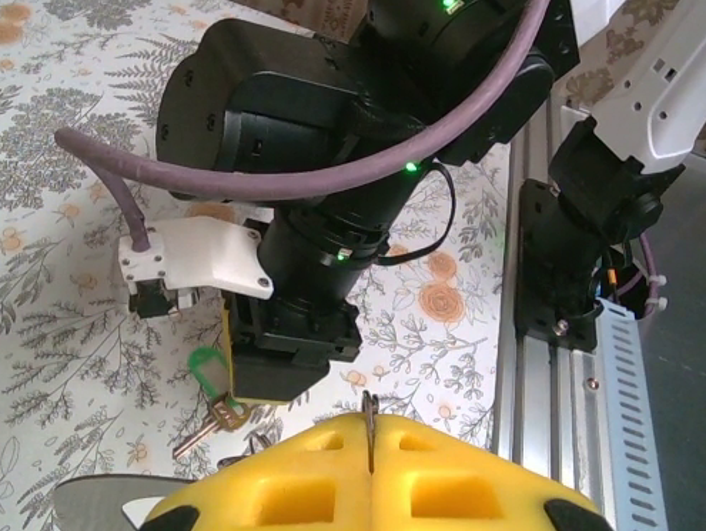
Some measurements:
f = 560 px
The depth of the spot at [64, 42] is 549mm.
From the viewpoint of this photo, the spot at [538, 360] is 453mm away.
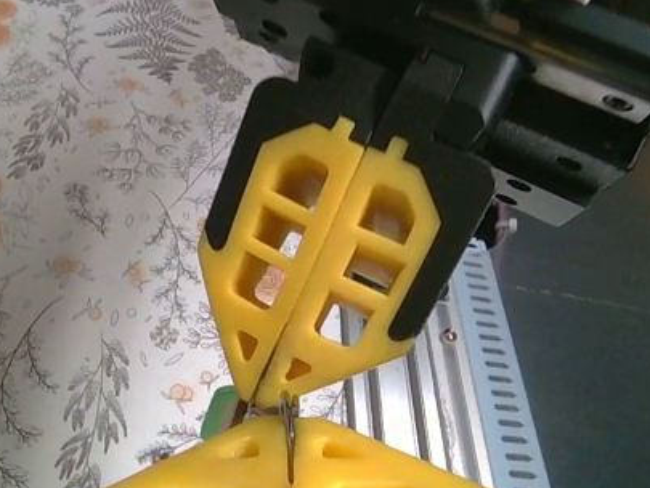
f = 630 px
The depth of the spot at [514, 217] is 556mm.
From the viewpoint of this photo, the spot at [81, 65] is 522mm away.
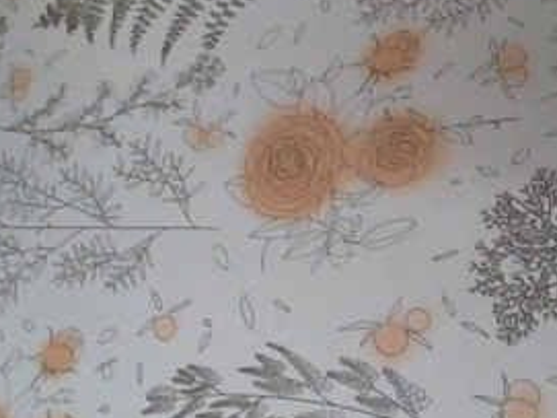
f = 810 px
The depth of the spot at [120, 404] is 309mm.
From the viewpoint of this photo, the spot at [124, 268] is 326mm away.
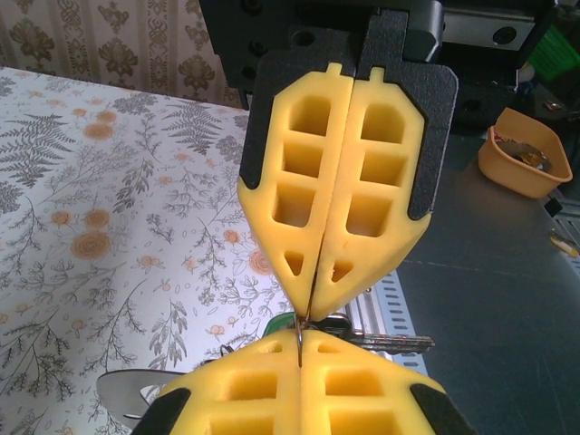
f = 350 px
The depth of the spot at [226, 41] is 117mm.
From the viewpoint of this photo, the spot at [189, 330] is 365mm away.
